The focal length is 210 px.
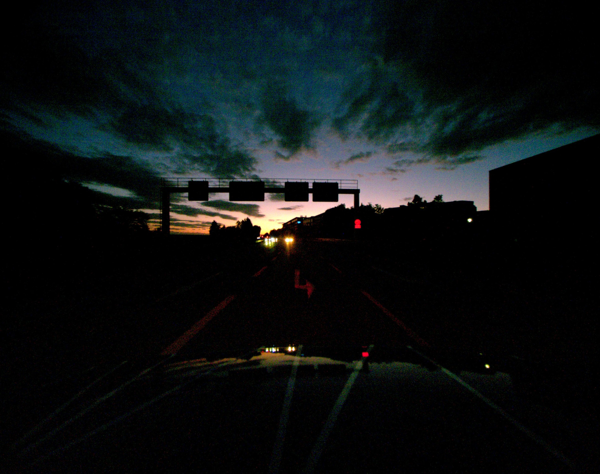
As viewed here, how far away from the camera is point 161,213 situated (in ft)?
74.8

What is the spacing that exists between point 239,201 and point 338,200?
1158cm

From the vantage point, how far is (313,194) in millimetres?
24430

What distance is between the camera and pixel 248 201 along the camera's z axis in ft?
79.5

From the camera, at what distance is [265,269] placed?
11333mm

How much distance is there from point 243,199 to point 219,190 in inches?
106

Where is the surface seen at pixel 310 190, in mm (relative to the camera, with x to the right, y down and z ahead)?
(1015, -5515, 23930)

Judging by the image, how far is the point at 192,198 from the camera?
23921mm

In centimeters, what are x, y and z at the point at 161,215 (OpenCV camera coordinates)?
(-1516, -258, 2286)

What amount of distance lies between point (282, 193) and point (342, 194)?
6940 millimetres

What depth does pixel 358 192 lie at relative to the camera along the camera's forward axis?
78.1 feet

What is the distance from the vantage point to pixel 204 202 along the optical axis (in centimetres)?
2390

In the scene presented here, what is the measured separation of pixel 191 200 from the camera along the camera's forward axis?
23963mm

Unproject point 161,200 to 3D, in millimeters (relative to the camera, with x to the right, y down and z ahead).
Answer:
(-15313, -4219, 23037)

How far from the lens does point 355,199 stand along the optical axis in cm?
2387

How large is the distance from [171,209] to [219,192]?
232 inches
